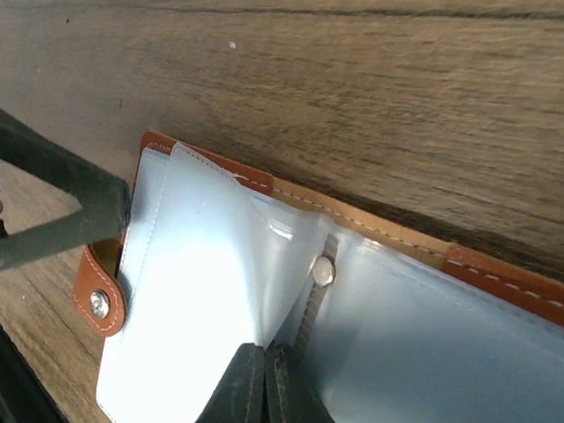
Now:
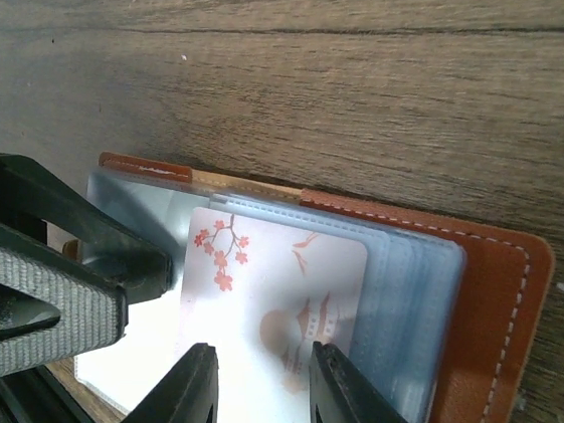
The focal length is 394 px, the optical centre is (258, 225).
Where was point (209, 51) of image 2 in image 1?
[268, 38]
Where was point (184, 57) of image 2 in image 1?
[233, 45]
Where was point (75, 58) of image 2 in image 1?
[94, 42]
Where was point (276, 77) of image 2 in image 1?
[368, 77]
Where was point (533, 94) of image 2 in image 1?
out of view
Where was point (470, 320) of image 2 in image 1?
out of view
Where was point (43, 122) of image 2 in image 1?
[54, 115]
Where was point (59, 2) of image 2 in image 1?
out of view
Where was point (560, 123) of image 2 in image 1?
out of view
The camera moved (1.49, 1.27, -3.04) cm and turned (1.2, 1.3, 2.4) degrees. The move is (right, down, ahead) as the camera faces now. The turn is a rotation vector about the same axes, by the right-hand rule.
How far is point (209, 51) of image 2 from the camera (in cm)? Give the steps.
In image 1: (268, 38)
Lens distortion: small
Without the rotation = (268, 38) rotated by (-1.2, -1.3, -2.4) degrees = (251, 48)
Shift in x = 251 - 209 = 42 px
Pixels from centre = 251 - 258 = -7 px
Depth = (focal length * move right - pixels from centre * move ahead) / shift = (394 * 1.49 - (-7) * (-3.04)) / 42 = (587.06 - 21.28) / 42 = 565.78 / 42 = 13.5 cm
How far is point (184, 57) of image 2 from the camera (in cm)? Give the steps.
In image 1: (233, 45)
Lens distortion: small
Without the rotation = (233, 45) rotated by (-1.2, -1.3, -2.4) degrees = (217, 56)
Shift in x = 217 - 184 = 33 px
Pixels from centre = 217 - 258 = -41 px
Depth = (focal length * move right - pixels from centre * move ahead) / shift = (394 * 1.49 - (-41) * (-3.04)) / 33 = (587.06 - 124.64) / 33 = 462.42 / 33 = 14.0 cm
